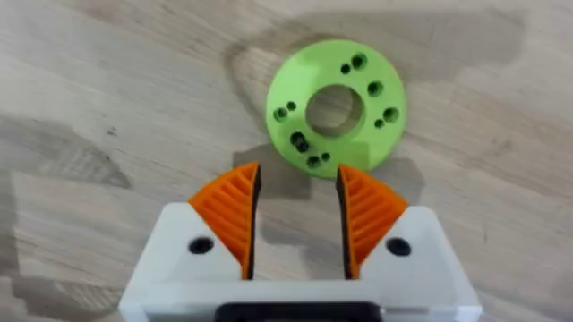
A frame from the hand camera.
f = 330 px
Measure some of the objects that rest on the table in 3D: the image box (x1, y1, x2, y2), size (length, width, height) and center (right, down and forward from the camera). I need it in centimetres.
green plastic ring: [266, 39, 406, 178], [8.5, 8.3, 2.1], [3.1, -3.4, 21.2] cm

